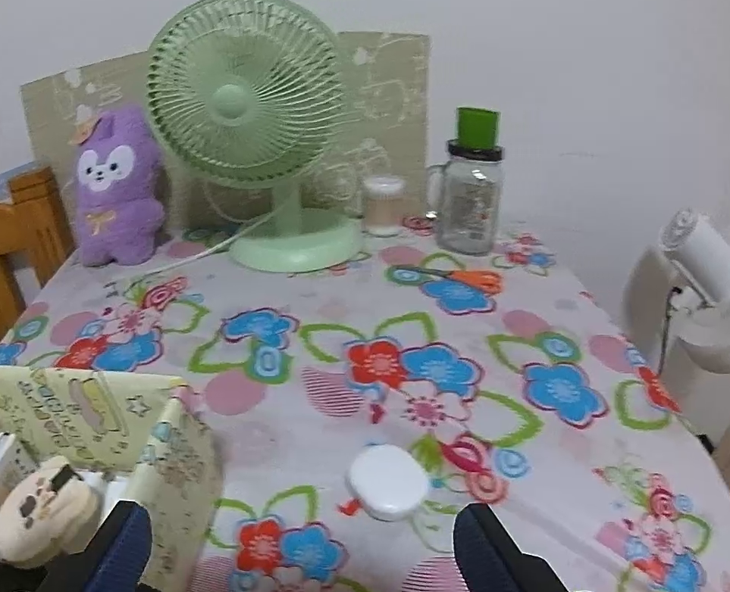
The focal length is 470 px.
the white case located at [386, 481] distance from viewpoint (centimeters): 27.2
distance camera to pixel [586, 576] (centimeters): 22.7
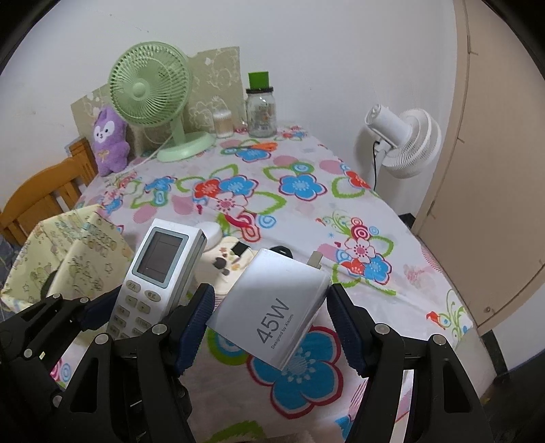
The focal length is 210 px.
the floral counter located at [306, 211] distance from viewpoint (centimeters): 30.3
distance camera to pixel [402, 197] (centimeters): 104.4
